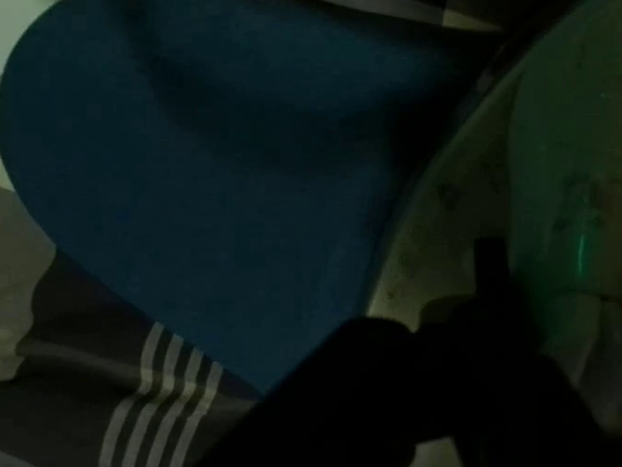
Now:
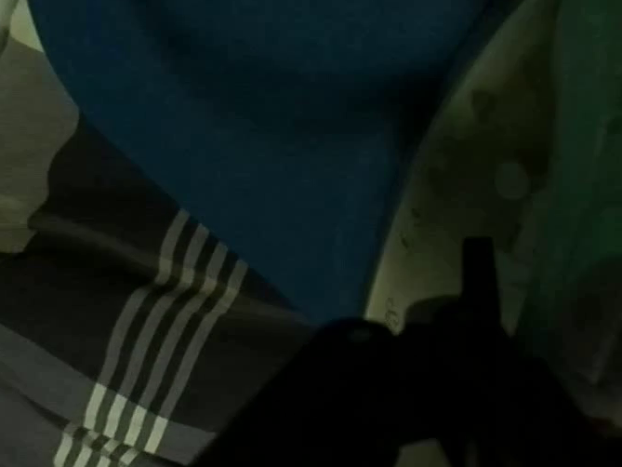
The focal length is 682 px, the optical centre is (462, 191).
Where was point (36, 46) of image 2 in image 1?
[9, 187]
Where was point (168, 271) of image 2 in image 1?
[150, 380]
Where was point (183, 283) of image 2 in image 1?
[165, 389]
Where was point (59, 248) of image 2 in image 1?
[46, 370]
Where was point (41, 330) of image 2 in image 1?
[36, 451]
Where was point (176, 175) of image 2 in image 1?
[147, 291]
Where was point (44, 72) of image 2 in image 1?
[19, 210]
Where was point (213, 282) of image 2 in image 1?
[192, 385]
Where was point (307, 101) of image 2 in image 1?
[257, 211]
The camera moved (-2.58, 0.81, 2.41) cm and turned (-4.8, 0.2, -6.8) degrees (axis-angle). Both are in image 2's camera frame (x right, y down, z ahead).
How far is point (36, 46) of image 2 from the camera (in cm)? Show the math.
In image 1: (9, 187)
Lens distortion: small
Without the rotation = (9, 187) rotated by (4.8, -0.2, 6.8) degrees = (9, 75)
Disparity in y = 75 - 46 = 29 px
Pixels from centre = 75 - 191 = -116 px
Depth = (focal length * move down - pixels from centre * move ahead) / disparity = (682 * 0.81 - (-116) * 2.41) / 29 = (552.42 - (-279.56)) / 29 = 831.98 / 29 = 28.7 cm
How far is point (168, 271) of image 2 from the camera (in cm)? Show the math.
In image 1: (150, 380)
Lens distortion: small
Without the rotation = (150, 380) rotated by (4.8, -0.2, 6.8) degrees = (136, 283)
Disparity in x = 136 - 168 = -32 px
Pixels from centre = 136 - 462 = -326 px
Depth = (focal length * move right - pixels from centre * move ahead) / disparity = (682 * (-2.58) - (-326) * 2.41) / (-32) = (-1759.56 - (-785.66)) / (-32) = -973.9 / (-32) = 30.4 cm
